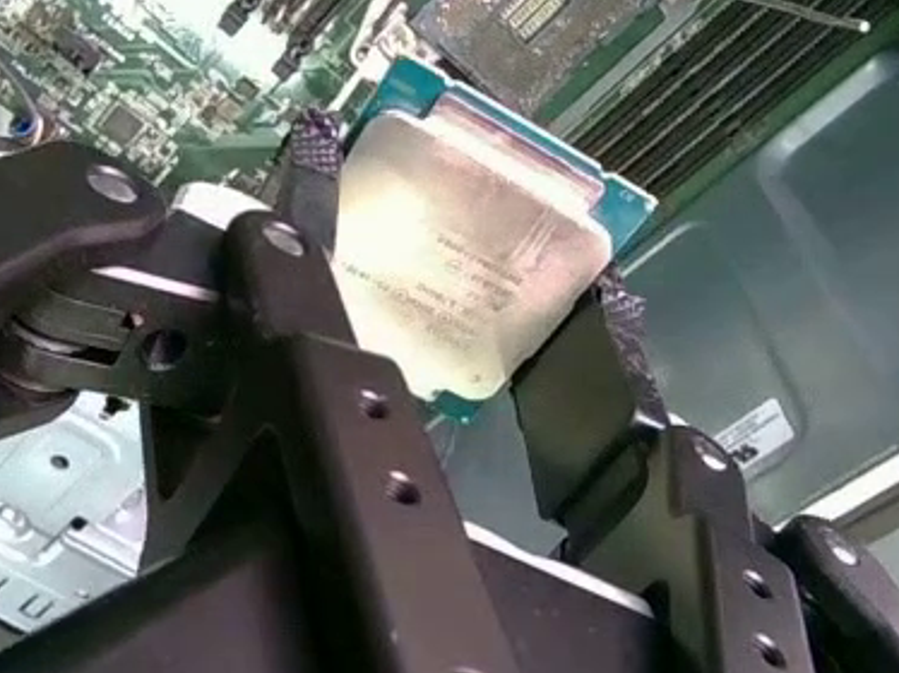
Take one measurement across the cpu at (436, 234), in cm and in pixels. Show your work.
Physical span ≈ 4.2 cm
Edges: (340, 174), (566, 316)
Span in the image = √((566 - 340)² + (316 - 174)²) = 267 px
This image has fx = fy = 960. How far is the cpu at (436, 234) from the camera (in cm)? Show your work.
Distance from the camera = focal length · physical span / span in the image = 960 · 4.2 / 267 = 15.1 cm
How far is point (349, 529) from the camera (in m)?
0.071
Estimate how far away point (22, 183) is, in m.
0.097
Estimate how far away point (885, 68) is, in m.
0.299
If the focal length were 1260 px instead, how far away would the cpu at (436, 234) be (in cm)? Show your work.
Distance from the camera = focal length · physical span / span in the image = 1260 · 4.2 / 267 = 19.8 cm
